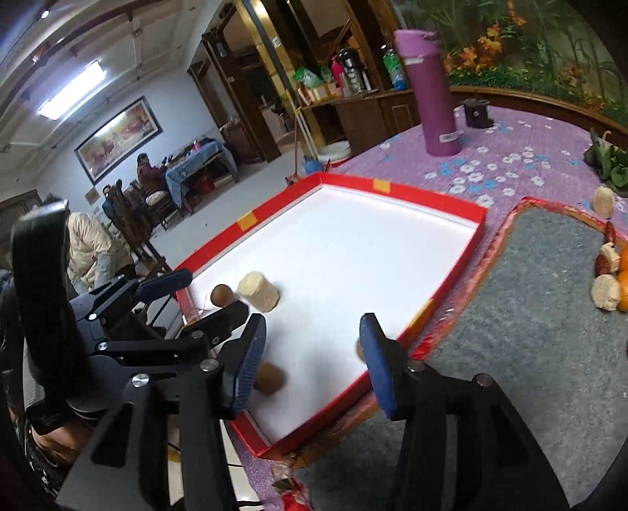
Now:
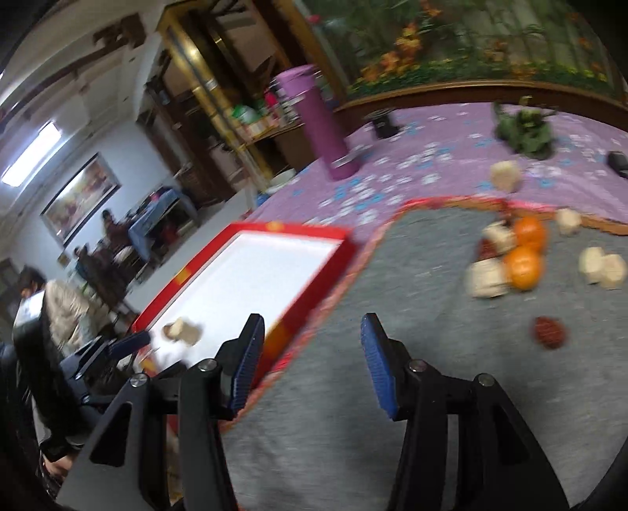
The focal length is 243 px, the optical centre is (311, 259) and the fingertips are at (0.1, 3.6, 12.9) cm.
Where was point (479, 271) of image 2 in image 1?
[606, 284]
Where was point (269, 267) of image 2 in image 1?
[375, 229]
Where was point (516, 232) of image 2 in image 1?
[621, 257]
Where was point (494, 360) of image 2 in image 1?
[607, 370]
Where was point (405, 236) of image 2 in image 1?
[532, 231]
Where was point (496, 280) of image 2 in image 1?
[615, 296]
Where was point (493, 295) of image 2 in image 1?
[609, 309]
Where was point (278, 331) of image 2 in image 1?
[426, 311]
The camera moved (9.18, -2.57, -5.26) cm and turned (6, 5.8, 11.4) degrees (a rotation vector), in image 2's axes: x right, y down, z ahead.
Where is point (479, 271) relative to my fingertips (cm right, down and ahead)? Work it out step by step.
In image 1: (606, 284)
Lens distortion: too large to triangulate
Depth by eye ≈ 15.0 cm
Right of the camera ≈ 12.6 cm
Down from the camera ≈ 0.9 cm
From the fingertips = (right, down, depth) - fingertips = (12.6, 0.9, 15.0) - (0.1, 3.6, 12.9) = (12.5, -2.7, 2.1) cm
Would closing now pinch that exact spot? no
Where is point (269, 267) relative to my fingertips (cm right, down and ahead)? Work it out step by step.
In image 1: (375, 229)
Lens distortion: small
With the camera's turn undone = (375, 229) rotated by (-6, -5.8, -11.4) degrees = (345, 246)
Disparity in x = 345 - 269 = 76 px
Pixels from centre = 345 - 311 = 34 px
Depth = (focal length · move right - pixels from centre · move ahead) / disparity = (243 · 9.18 - 34 · (-5.26)) / 76 = (2230.74 - (-178.84)) / 76 = 2409.58 / 76 = 31.7 cm
Right of the camera = (x - centre x) · depth / focal length = (269 - 311) · 31.7 / 243 = -5.5 cm
Down from the camera = (y - centre y) · depth / focal length = (267 - 259) · 31.7 / 243 = 1.0 cm
From the fingertips = (right, down, depth) - fingertips = (-5.5, 1.0, 31.7) - (0.1, 3.6, 12.9) = (-5.6, -2.6, 18.8) cm
Would closing now pinch that exact spot? no
